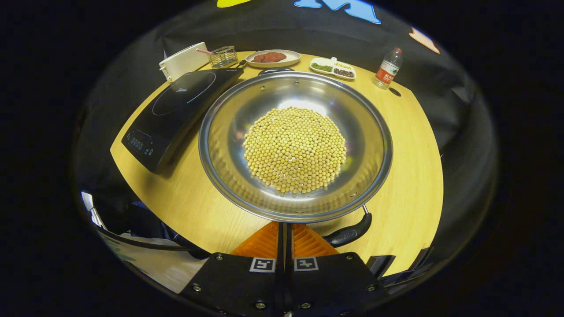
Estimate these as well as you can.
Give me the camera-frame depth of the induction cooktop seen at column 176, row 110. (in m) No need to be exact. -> About 0.22 m
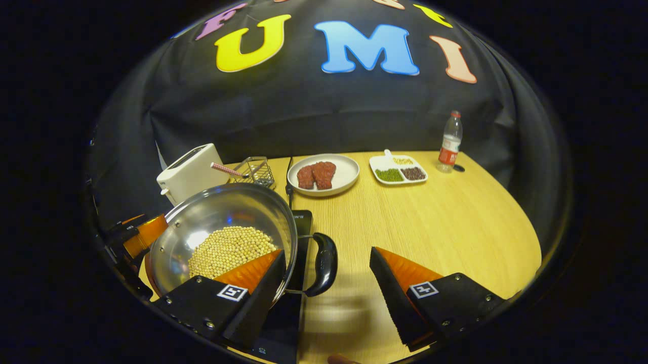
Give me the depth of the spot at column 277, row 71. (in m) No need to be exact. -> About 0.41 m
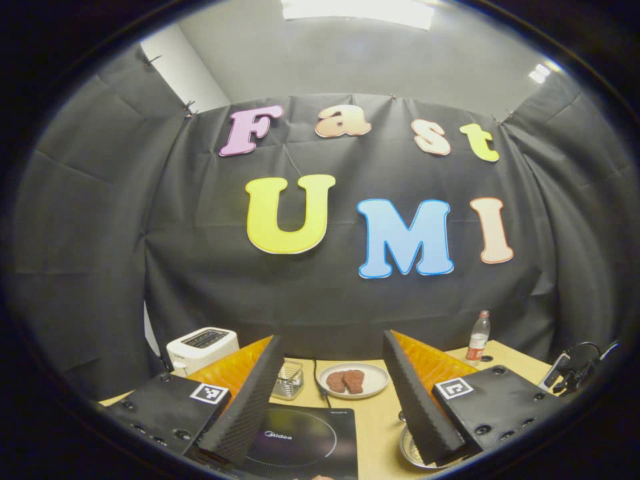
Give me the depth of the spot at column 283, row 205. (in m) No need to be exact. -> About 0.81 m
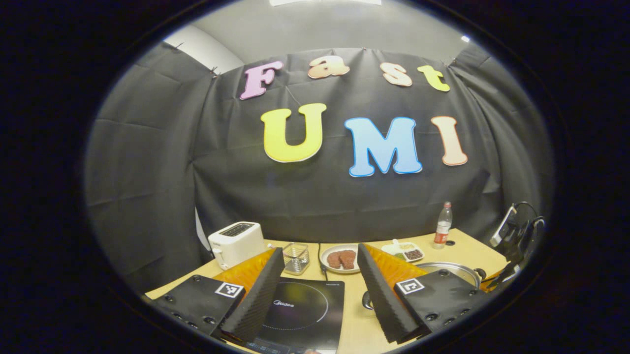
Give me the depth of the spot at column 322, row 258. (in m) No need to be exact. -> About 0.57 m
